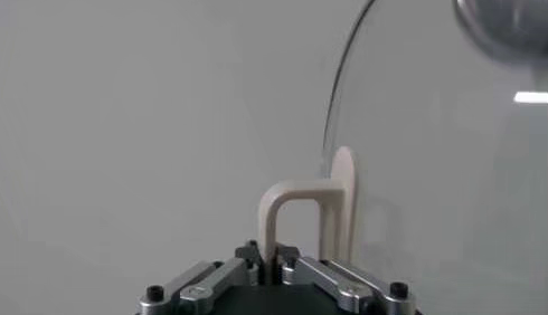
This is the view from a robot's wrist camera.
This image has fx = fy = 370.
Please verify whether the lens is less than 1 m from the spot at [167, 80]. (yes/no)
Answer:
yes
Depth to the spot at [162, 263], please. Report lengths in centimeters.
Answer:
58.5 cm
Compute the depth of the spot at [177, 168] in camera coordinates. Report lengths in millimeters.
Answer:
565 mm
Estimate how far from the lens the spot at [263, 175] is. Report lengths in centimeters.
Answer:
55.2 cm
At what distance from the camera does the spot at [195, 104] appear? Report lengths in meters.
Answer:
0.551 m
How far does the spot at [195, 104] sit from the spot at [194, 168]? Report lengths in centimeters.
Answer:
9.7 cm
